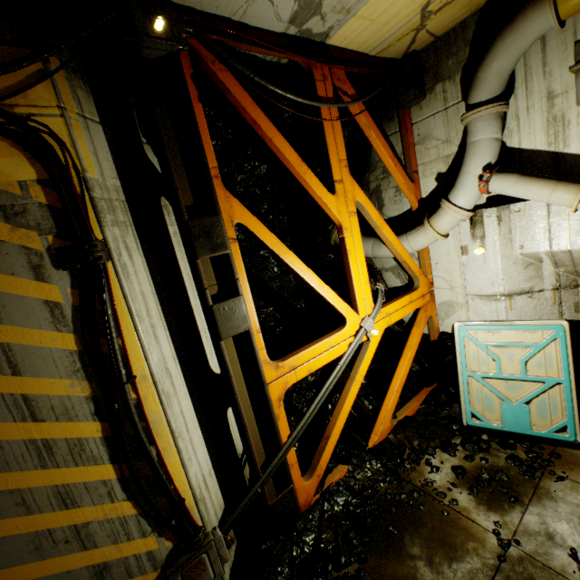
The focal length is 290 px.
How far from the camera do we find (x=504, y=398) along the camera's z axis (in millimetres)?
5105

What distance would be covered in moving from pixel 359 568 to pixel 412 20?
795cm

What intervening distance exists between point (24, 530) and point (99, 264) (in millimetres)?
2475

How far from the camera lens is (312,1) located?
12.1 feet

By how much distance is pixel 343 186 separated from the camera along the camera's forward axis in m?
4.88

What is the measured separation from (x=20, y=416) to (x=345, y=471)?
4665 mm

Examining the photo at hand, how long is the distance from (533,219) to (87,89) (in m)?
6.34

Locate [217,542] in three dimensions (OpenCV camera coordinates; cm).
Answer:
(-89, 307, 353)

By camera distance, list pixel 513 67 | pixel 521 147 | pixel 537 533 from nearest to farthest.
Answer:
1. pixel 537 533
2. pixel 513 67
3. pixel 521 147

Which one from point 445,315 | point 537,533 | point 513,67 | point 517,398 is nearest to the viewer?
point 537,533

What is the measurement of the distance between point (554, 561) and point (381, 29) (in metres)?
7.59

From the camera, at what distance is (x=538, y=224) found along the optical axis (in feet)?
15.2

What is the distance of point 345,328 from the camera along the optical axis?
196 inches

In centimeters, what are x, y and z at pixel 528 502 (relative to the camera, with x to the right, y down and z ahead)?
(339, 302, 412)

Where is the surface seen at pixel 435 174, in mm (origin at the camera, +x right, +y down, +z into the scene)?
(2970, -2359, 5922)

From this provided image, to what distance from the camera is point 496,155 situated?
467 cm

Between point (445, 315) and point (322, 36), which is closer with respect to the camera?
point (322, 36)

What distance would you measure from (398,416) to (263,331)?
333cm

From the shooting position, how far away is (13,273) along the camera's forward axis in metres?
2.52

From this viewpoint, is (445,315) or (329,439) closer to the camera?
(329,439)

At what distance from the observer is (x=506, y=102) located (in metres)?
4.38

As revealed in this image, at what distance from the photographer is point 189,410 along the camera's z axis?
12.1 feet

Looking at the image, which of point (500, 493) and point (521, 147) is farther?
point (521, 147)
